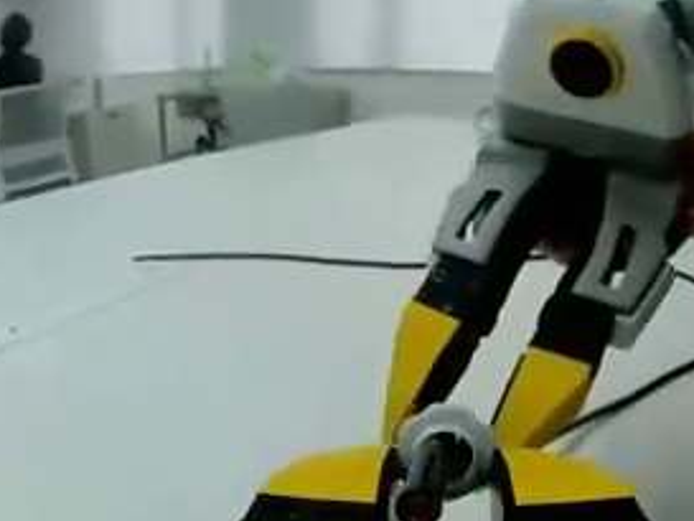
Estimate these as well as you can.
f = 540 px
<question>what is distance between point column 456, row 34 and point column 677, row 148
[mm]</question>
<answer>2590</answer>
<question>Which one is farther, camera-wise: point column 151, row 21 or point column 634, row 418?</question>
<answer>point column 151, row 21</answer>
<question>Say how far point column 588, row 367 is from point column 634, row 418. [mm]</question>
<answer>243</answer>
<question>Please determine whether point column 588, row 367 is closer to the camera than point column 199, row 351. (Y/N)</question>
<answer>Y</answer>
